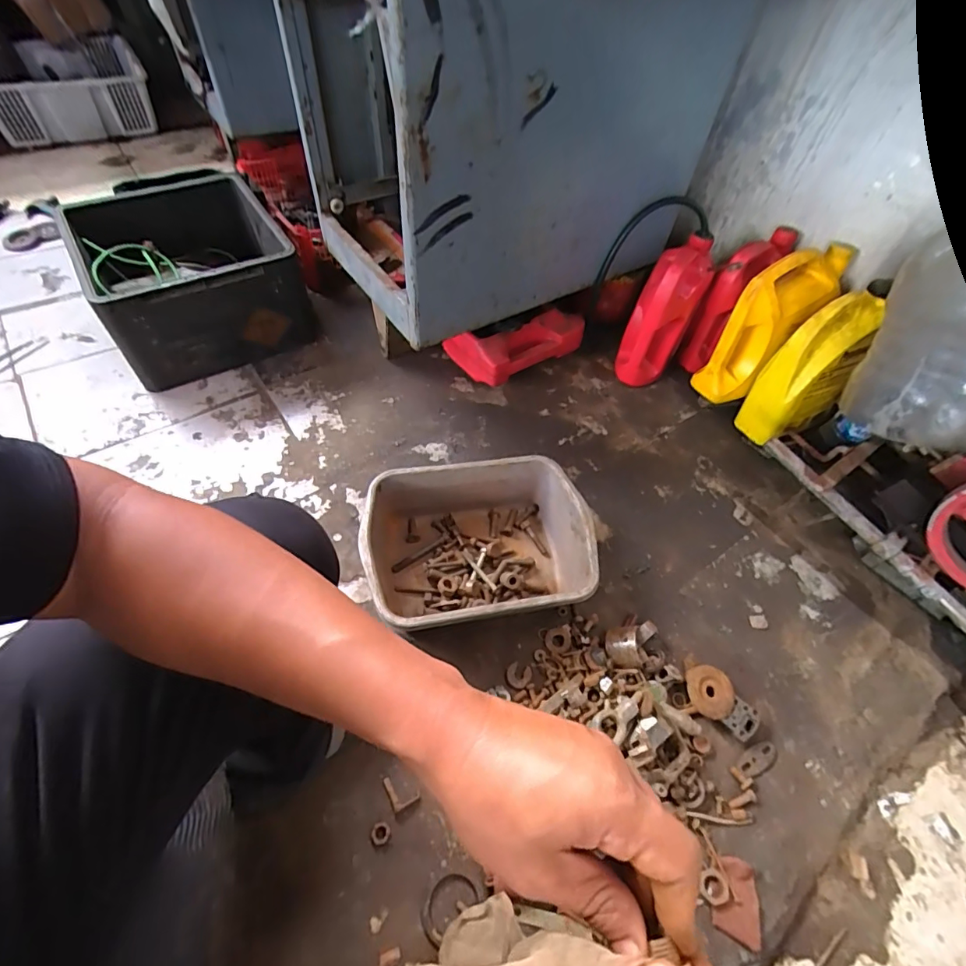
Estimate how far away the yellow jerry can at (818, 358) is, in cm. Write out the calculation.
Endpoints: (876, 296), (754, 443)
Physical span ≈ 36.3 cm
Span in pixels = √((876 − 754)² + (443 − 296)²) = 191 px
Focal length ≈ 480 px
Depth = focal length × physical span / span in pixels = 480 × 36.3 / 191 = 91.2 cm
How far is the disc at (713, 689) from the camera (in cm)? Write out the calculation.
Endpoints: (710, 665), (710, 719)
Physical span ≈ 8.1 cm
Span in pixels = 719 − 665 = 54 px
Depth = focal length × physical span / span in pixels = 480 × 8.1 / 54 = 72.0 cm
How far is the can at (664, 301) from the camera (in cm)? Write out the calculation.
Endpoints: (702, 236), (625, 384)
Physical span ≈ 34.5 cm
Span in pixels = √((702 − 625)² + (384 − 236)²) = 167 px
Depth = focal length × physical span / span in pixels = 480 × 34.5 / 167 = 99.2 cm
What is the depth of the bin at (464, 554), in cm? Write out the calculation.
Endpoints: (358, 543), (597, 543)
Physical span ≈ 39.3 cm
Span in pixels = 597 − 358 = 239 px
Depth = focal length × physical span / span in pixels = 480 × 39.3 / 239 = 78.9 cm
